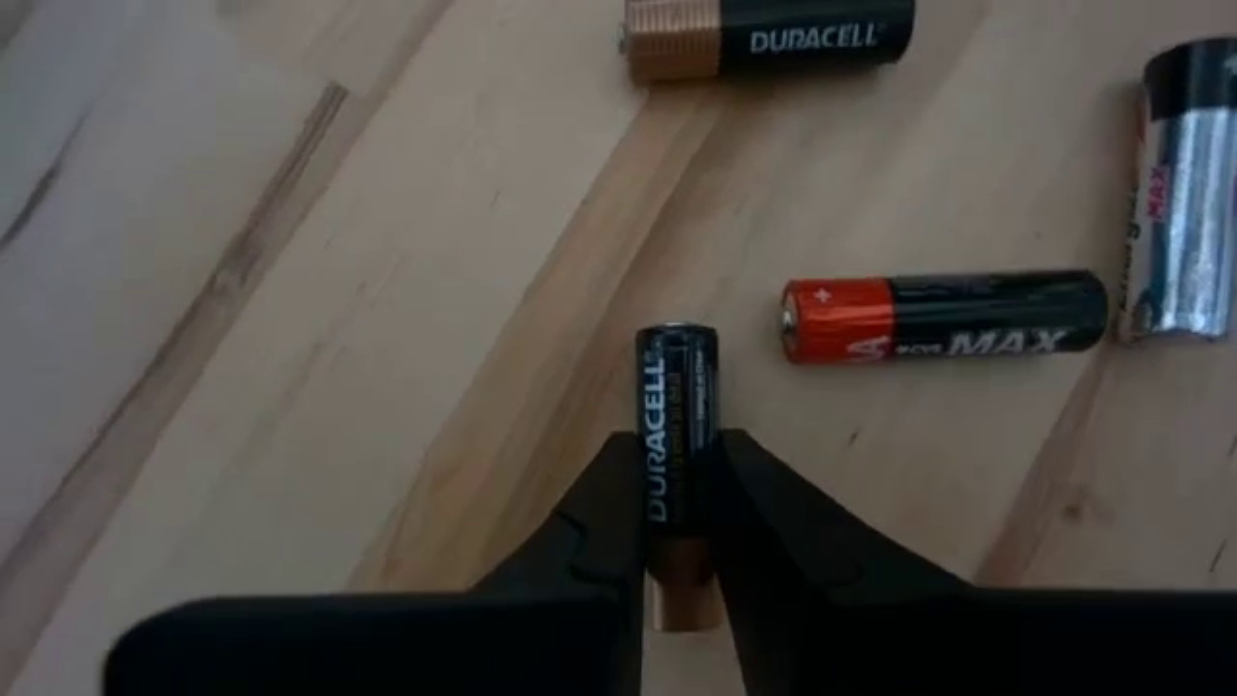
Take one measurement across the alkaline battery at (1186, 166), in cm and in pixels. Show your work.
Actual size ≈ 4.6 cm
Endpoints: (1174, 333), (1196, 44)
Size in the image = √((1196 - 1174)² + (333 - 44)²) = 290 px
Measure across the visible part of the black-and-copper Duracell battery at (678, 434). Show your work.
Actual size ≈ 4.8 cm
Endpoints: (677, 323), (681, 631)
Size in the image = √((681 - 677)² + (631 - 323)²) = 308 px
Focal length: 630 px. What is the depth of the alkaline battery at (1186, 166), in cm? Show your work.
Distance = focal length × actual size / size in the image = 630 × 4.6 / 290 = 10.0 cm
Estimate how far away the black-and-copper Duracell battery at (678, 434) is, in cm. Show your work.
Distance = focal length × actual size / size in the image = 630 × 4.8 / 308 = 9.8 cm
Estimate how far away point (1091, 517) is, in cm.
10.7
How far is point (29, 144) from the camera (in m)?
0.12
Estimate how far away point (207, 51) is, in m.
0.12
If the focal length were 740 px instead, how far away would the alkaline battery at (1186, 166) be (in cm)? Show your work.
Distance = focal length × actual size / size in the image = 740 × 4.6 / 290 = 11.7 cm
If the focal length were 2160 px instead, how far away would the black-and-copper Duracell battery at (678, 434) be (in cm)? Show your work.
Distance = focal length × actual size / size in the image = 2160 × 4.8 / 308 = 33.7 cm
